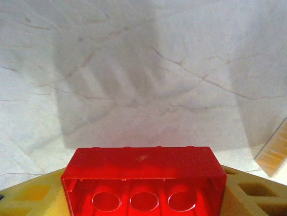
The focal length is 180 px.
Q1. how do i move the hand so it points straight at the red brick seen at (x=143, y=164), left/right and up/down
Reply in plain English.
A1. It needs 0.0 centimeters to the left and 1.9 centimeters up.

